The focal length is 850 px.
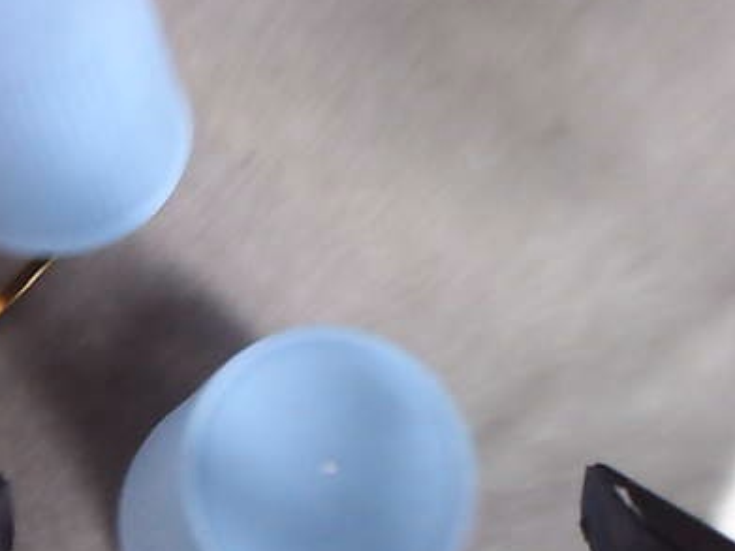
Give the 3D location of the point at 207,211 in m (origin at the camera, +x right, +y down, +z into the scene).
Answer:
(-0.059, -0.024, 0.313)

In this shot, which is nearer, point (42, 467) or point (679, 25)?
point (42, 467)

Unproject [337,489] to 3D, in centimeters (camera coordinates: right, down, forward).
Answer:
(-0.5, 3.9, 15.4)

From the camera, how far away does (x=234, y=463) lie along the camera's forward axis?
15.2 centimetres

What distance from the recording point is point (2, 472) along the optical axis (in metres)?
0.26

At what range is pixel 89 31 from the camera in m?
0.19

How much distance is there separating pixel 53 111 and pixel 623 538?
158mm

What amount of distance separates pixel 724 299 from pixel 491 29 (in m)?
0.15

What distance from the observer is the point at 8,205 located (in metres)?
0.23

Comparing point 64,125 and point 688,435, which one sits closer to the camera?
point 64,125

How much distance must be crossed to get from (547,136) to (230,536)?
25.9cm

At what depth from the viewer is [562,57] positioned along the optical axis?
380 mm

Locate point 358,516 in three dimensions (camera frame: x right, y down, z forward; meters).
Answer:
(-0.002, 0.043, 0.154)

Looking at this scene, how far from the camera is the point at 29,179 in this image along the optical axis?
218 mm

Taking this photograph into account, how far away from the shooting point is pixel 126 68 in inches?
8.31

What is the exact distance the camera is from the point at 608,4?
15.65 inches

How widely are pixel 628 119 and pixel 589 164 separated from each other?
3.2 centimetres

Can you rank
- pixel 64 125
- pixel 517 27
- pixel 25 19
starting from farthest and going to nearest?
pixel 517 27, pixel 64 125, pixel 25 19

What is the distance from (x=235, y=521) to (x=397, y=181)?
20.8 cm

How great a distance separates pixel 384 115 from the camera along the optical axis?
1.140 ft

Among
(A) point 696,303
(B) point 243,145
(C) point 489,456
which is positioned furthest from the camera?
(A) point 696,303

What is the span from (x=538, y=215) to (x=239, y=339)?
0.13 meters

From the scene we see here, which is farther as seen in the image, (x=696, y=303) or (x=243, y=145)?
(x=696, y=303)
